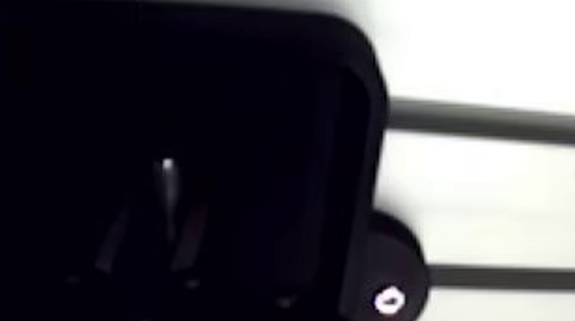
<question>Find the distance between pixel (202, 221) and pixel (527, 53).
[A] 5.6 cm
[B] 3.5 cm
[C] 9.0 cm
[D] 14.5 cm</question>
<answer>[C] 9.0 cm</answer>
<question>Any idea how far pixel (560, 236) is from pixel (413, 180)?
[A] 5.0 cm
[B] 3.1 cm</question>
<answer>[A] 5.0 cm</answer>
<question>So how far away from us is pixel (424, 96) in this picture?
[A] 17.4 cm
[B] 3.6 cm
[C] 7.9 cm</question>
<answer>[A] 17.4 cm</answer>
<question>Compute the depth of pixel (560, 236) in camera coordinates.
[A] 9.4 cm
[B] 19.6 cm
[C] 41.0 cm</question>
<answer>[B] 19.6 cm</answer>
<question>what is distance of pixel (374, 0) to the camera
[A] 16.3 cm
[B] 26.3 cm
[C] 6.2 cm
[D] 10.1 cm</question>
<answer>[A] 16.3 cm</answer>
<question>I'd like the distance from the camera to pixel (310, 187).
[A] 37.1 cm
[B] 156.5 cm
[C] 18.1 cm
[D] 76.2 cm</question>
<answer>[C] 18.1 cm</answer>
